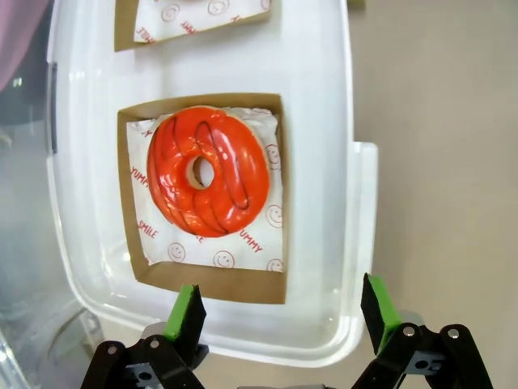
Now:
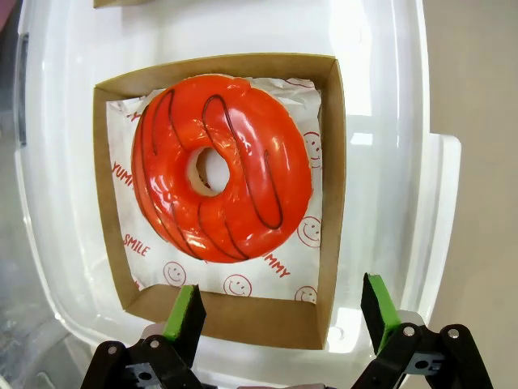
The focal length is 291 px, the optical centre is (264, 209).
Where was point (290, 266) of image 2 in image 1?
[262, 243]
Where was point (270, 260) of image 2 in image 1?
[247, 239]
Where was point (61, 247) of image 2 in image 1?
[83, 236]
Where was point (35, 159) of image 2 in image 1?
[63, 164]
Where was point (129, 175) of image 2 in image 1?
[143, 176]
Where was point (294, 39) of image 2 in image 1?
[260, 76]
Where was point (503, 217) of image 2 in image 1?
[432, 204]
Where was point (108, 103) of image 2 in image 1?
[127, 123]
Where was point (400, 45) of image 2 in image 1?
[337, 77]
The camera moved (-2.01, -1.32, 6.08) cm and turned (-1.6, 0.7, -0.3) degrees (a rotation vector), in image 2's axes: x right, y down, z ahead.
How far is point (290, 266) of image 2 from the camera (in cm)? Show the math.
In image 1: (262, 243)
Lens distortion: small
Corrected for the turn = (262, 243) rotated by (1.6, -0.7, 0.3) degrees = (258, 235)
Disparity in x = 258 - 290 = -32 px
Pixels from centre = 258 - 264 = -6 px
Depth = (focal length · move right - pixels from centre · move ahead) / disparity = (291 · (-2.01) - (-6) · 6.08) / (-32) = (-584.91 - (-36.48)) / (-32) = -548.43 / (-32) = 17.1 cm
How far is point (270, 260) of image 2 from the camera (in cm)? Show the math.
In image 1: (247, 239)
Lens distortion: small
Corrected for the turn = (247, 239) rotated by (1.6, -0.7, 0.3) degrees = (243, 231)
Disparity in y = 231 - 260 = -29 px
Pixels from centre = 231 - 209 = 22 px
Depth = (focal length · move down - pixels from centre · move ahead) / disparity = (291 · (-1.32) - 22 · 6.08) / (-29) = (-384.12 - 133.76) / (-29) = -517.88 / (-29) = 17.9 cm
